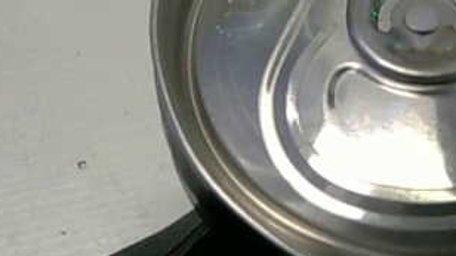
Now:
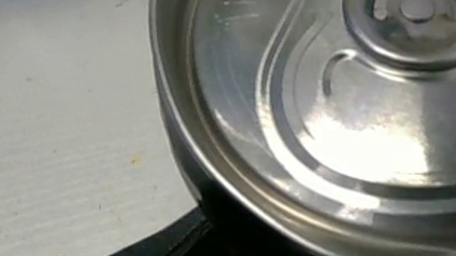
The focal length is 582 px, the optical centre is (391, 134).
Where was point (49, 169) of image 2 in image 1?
[68, 74]
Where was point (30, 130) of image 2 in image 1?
[47, 33]
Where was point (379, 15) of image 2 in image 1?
moved
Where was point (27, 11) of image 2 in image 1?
out of view
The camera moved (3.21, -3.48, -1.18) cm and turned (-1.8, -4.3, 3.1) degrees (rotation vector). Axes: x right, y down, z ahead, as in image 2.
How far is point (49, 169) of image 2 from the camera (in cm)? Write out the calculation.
In image 1: (68, 74)
Lens distortion: small
Corrected for the turn = (68, 74) rotated by (1.8, 4.3, -3.1) degrees = (119, 74)
Parallax in y = 74 - 169 = -95 px
Pixels from centre = 74 - 134 = -60 px
Depth = (focal length × move down - pixels from centre × move ahead) / parallax = (582 × (-3.48) - (-60) × (-1.18)) / (-95) = (-2025.36 - 70.8) / (-95) = -2096.16 / (-95) = 22.1 cm
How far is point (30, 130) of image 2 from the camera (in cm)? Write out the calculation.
In image 1: (47, 33)
Lens distortion: too large to triangulate
Depth ≈ 22.2 cm
